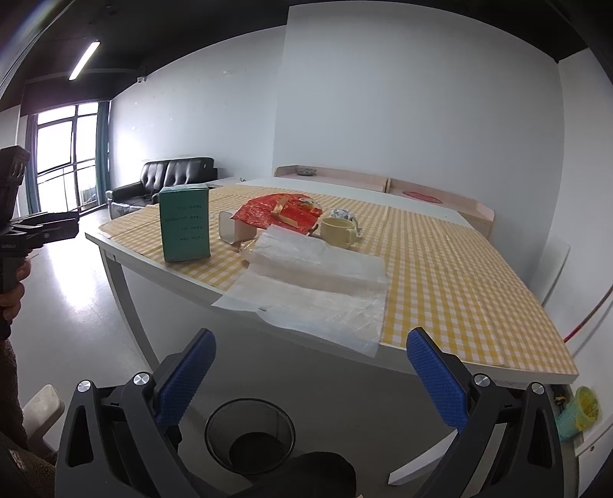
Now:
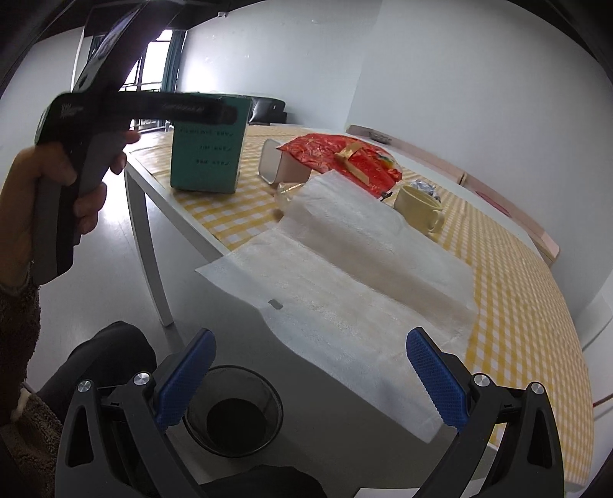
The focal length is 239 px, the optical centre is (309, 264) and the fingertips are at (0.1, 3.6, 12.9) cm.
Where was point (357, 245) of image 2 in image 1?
[298, 268]
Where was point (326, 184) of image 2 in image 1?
[271, 236]
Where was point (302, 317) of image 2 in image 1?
[279, 312]
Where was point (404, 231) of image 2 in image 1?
[326, 250]
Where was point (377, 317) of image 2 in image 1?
[321, 303]
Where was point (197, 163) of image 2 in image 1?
[181, 241]
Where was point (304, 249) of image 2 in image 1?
[268, 279]
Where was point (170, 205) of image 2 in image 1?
[172, 274]
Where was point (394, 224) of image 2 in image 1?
[319, 248]
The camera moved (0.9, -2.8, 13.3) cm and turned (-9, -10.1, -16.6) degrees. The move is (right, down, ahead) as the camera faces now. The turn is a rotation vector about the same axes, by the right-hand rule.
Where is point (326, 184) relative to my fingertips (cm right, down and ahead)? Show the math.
Same point in image 1: (271, 236)
Lens distortion: too large to triangulate
Depth by eye ≈ 23.9 cm
Right of the camera ≈ 1.8 cm
Down from the camera ≈ -8.4 cm
From the fingertips = (right, down, depth) - fingertips = (1.8, -8.4, 23.9) - (0.1, 3.6, 12.9) = (1.7, -12.0, 11.0) cm
Would the fingertips close on that exact spot? no
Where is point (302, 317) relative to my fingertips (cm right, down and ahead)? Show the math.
Same point in image 1: (279, 312)
Lens distortion: small
Corrected for the turn = (279, 312) rotated by (9, 10.1, 16.6) degrees = (314, 270)
Parallax in y = 270 - 317 = -47 px
Pixels from centre = 270 - 264 = 6 px
Depth = (focal length * move down - pixels from centre * move ahead) / parallax = (239 * (-2.8) - 6 * 13.3) / (-47) = (-669.2 - 79.8) / (-47) = -749 / (-47) = 15.9 cm
Right of the camera = (x - centre x) * depth / focal length = (302 - 309) * 15.9 / 239 = -0.5 cm
Down from the camera = (y - centre y) * depth / focal length = (317 - 264) * 15.9 / 239 = 3.5 cm
From the fingertips = (right, down, depth) - fingertips = (-0.5, 3.5, 15.9) - (0.1, 3.6, 12.9) = (-0.6, -0.1, 3.0) cm
Would the fingertips close on that exact spot? no
